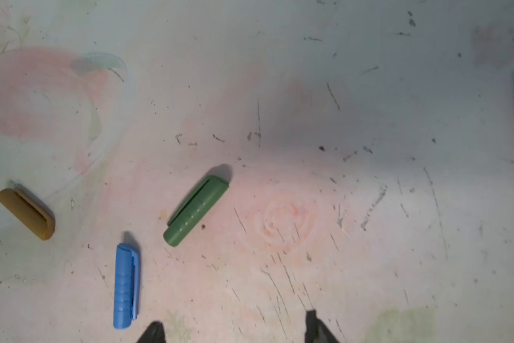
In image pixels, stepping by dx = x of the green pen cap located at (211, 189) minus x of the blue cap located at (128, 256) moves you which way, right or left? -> right
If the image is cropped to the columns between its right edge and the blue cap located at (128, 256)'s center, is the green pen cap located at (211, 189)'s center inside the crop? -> yes
